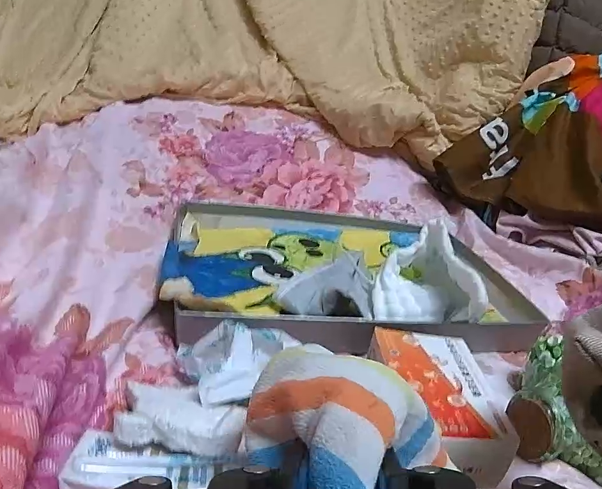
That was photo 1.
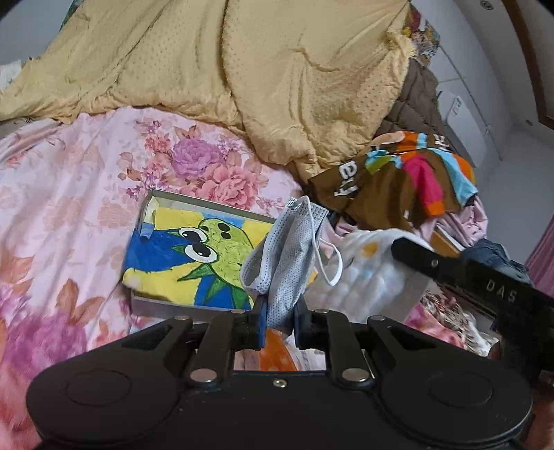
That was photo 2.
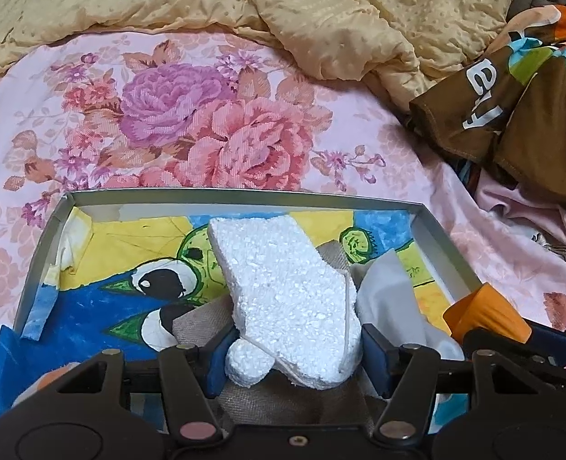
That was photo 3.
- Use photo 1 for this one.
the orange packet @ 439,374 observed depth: 0.312 meters.
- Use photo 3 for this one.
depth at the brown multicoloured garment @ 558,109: 0.301 meters.
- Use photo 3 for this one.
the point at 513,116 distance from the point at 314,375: 0.418 meters.
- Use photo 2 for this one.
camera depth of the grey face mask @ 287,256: 0.139 meters.
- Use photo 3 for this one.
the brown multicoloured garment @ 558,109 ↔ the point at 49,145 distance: 0.577 meters.
